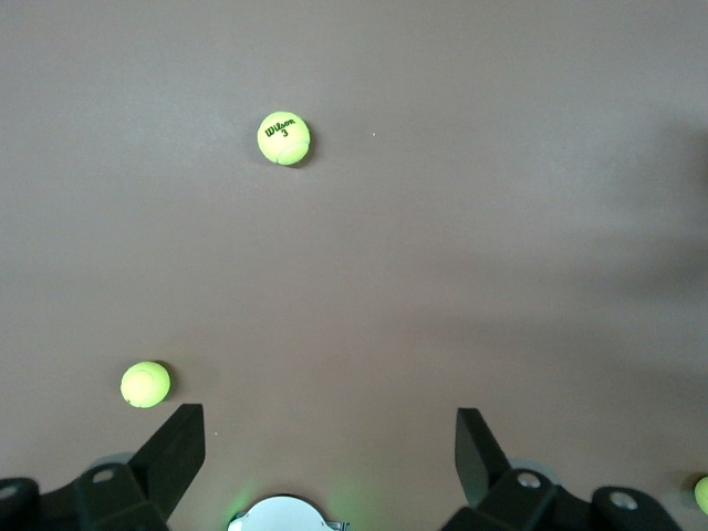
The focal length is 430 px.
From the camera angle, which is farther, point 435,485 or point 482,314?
point 435,485

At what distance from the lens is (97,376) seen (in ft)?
2.239

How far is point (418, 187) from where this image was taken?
2.037 ft

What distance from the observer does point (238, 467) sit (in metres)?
0.712

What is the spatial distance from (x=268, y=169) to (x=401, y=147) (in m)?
0.193

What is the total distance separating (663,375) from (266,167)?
0.695 m

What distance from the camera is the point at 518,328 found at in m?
0.661

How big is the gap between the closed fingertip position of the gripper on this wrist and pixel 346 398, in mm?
541

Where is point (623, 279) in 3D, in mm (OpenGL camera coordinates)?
(403, -14, -644)

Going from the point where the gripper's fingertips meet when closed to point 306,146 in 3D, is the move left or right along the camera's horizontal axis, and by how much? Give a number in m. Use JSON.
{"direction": "left", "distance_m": 0.057}

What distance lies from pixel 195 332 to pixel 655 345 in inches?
28.31

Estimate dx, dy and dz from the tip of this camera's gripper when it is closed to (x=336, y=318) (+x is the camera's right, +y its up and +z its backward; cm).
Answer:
(-2.1, -1.1, -49.6)

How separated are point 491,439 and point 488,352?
573mm

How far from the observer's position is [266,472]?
71.3 centimetres

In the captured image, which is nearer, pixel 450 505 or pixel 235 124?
pixel 235 124

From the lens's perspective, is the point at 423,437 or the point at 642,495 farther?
the point at 423,437

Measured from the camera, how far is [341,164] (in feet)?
2.020

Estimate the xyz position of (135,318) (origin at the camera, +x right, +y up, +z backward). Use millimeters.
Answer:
(-345, -74, -663)

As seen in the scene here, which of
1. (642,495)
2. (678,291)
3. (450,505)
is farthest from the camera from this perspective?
(450,505)

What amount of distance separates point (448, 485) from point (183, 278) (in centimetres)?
54.8

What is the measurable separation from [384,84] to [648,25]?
1.198 ft

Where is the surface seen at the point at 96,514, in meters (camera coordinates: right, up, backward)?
(-0.053, -0.050, -0.087)

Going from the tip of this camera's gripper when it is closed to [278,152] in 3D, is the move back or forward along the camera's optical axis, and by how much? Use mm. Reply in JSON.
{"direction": "forward", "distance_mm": 396}

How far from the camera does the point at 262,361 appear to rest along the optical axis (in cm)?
67.4

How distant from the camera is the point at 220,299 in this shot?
0.656m

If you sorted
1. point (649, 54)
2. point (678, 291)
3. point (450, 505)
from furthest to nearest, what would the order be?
point (450, 505), point (678, 291), point (649, 54)

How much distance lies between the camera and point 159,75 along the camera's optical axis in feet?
1.950
